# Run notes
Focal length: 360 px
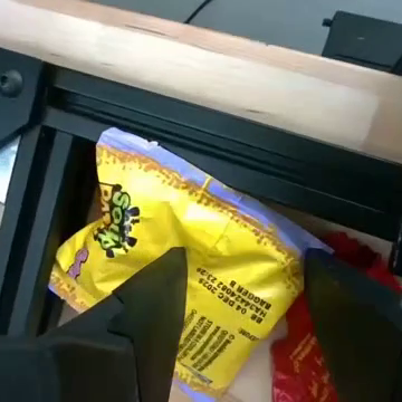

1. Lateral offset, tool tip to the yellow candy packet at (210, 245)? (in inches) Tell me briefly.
Best guess: 0.5 inches to the left.
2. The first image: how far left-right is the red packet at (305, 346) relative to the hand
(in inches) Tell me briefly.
Close to 0.7 inches to the right.
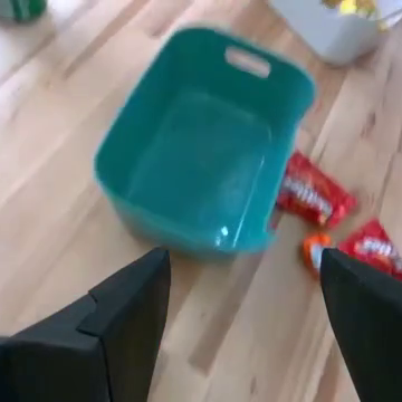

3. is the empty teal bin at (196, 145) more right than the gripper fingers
no
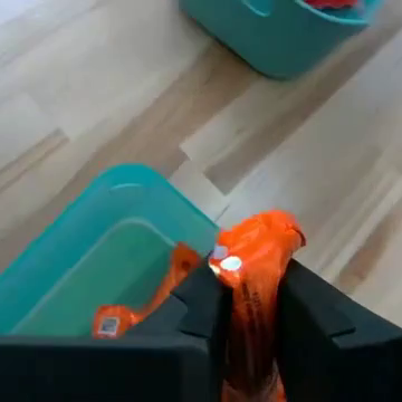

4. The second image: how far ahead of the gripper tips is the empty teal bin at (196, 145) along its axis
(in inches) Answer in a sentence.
It's 10.8 inches.
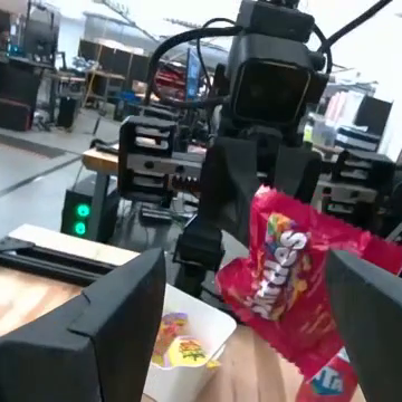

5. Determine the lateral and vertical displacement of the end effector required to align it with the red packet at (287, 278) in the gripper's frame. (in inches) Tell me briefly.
0.8 inches to the right and 1.2 inches down.
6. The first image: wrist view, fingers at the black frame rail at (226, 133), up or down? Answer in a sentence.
Shift up, then it points at the black frame rail at (226, 133).
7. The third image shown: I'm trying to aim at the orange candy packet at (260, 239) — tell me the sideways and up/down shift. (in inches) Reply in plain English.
0.0 inches to the right and 0.7 inches up, then it's aligned.
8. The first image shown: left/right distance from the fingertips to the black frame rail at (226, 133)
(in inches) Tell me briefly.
Looks like 0.3 inches to the left.
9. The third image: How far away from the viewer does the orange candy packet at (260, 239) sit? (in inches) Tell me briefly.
Roughly 3.4 inches.
